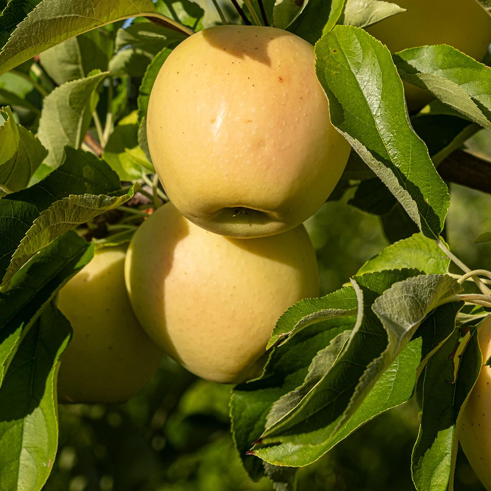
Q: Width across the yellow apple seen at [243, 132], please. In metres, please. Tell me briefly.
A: The yellow apple seen at [243, 132] is roughly 0.077 metres across.
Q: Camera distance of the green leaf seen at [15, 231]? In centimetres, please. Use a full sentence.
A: In this image, the depth of the green leaf seen at [15, 231] is roughly 38.2 centimetres.
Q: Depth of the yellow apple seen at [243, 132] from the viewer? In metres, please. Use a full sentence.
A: Looking through the camera, the yellow apple seen at [243, 132] is about 0.365 metres away.
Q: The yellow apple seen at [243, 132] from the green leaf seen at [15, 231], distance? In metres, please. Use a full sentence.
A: Taking depth into account, the yellow apple seen at [243, 132] and the green leaf seen at [15, 231] are 0.094 metres apart.
